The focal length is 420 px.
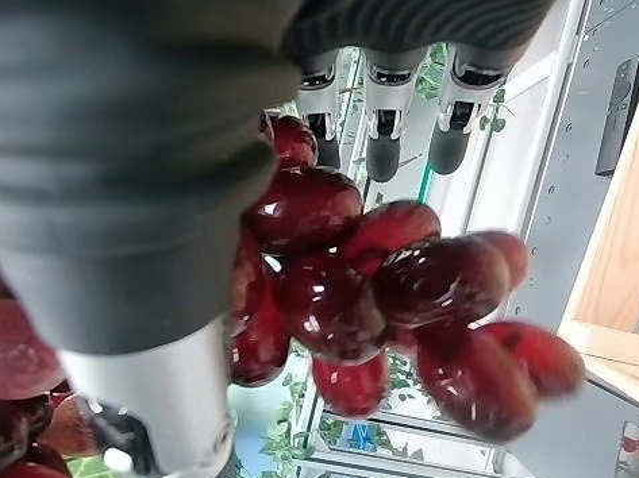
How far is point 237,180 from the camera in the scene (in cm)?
6.1

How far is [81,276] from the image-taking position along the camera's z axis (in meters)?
0.056

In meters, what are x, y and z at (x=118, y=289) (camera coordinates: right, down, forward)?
(-0.027, 0.007, 0.058)

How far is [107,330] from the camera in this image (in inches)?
2.39

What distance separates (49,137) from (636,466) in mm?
542

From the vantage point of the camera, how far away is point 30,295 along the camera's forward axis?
60 mm

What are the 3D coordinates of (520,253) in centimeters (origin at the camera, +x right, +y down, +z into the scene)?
(5.3, 0.4, 11.1)

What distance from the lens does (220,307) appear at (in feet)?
0.229

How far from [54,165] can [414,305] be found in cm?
7.5

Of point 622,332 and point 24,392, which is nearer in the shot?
point 24,392

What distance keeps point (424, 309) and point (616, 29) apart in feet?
2.383

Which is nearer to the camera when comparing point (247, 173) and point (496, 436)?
point (247, 173)

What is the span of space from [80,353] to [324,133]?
0.449ft

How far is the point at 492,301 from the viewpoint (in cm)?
9.9

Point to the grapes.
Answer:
(378, 284)

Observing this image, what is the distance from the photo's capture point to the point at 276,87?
0.063m

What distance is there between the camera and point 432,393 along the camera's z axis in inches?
3.94

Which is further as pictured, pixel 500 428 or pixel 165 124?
pixel 500 428
